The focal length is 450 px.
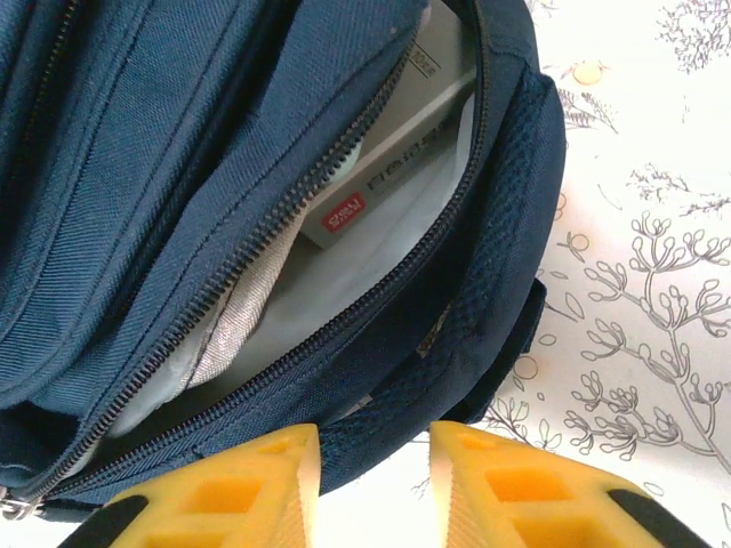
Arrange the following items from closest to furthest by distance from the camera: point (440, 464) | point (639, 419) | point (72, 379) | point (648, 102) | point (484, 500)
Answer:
point (484, 500), point (440, 464), point (72, 379), point (639, 419), point (648, 102)

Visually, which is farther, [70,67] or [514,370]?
[514,370]

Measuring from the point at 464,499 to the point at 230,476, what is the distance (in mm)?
37

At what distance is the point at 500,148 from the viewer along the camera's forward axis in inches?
4.70

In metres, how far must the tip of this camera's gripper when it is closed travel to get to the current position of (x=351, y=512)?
0.10

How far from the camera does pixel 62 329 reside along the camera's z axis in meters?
0.10

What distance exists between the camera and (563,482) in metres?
0.07

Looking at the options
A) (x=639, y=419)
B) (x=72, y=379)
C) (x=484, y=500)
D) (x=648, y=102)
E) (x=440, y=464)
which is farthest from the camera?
(x=648, y=102)

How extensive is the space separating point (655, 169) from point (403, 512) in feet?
0.55

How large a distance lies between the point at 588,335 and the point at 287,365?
0.409 feet

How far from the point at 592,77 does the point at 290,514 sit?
20.6 centimetres

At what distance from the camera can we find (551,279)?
178 millimetres

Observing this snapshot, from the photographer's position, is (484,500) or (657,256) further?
(657,256)

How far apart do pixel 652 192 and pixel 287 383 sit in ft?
0.53

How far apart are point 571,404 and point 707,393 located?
1.86 inches

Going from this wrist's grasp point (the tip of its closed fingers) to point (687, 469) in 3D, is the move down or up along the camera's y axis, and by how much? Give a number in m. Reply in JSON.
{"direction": "down", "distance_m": 0.034}

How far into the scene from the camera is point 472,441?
0.08 m

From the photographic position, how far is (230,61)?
0.275ft

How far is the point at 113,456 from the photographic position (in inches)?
4.30

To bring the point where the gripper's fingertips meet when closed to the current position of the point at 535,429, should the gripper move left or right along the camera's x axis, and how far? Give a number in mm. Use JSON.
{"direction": "right", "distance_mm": 62}

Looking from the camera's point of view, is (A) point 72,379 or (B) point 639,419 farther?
(B) point 639,419

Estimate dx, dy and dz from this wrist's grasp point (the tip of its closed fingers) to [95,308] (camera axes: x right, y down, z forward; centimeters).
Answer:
(-6.0, -2.8, 0.1)

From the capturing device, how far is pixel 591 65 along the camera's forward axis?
193 millimetres

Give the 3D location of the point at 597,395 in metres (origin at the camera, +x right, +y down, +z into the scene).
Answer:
(0.086, 0.046, 0.166)

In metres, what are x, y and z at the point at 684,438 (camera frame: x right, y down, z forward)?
(0.113, 0.059, 0.158)

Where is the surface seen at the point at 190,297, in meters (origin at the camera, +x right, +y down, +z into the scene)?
(-0.035, 0.005, 0.086)

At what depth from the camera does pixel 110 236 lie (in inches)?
3.65
